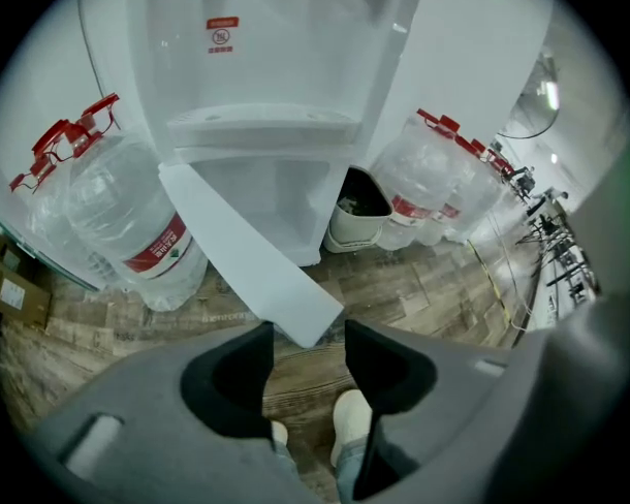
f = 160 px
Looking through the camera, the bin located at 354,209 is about 0.50 meters away.
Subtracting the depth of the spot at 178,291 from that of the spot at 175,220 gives -0.09 meters.
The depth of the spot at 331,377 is 0.38 meters.
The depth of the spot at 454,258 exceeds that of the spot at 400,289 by 0.15 meters.
